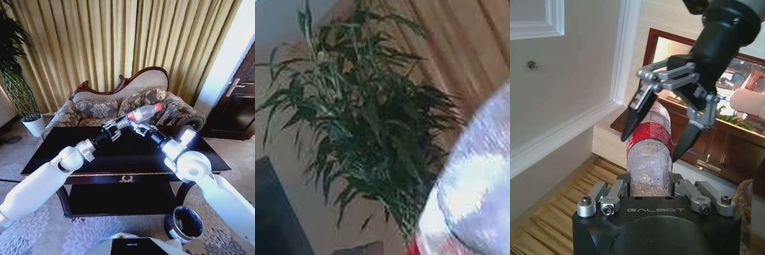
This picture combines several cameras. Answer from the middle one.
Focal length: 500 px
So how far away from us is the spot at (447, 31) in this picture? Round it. 2.7 metres
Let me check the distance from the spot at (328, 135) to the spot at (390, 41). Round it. 0.9 metres
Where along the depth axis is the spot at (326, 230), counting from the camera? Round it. 2.9 metres
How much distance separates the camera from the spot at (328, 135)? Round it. 2.3 metres
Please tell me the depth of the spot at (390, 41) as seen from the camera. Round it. 2.9 metres
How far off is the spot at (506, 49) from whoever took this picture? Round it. 2.5 metres
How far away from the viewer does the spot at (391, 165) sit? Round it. 2.1 metres
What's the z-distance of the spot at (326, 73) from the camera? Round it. 2.3 metres
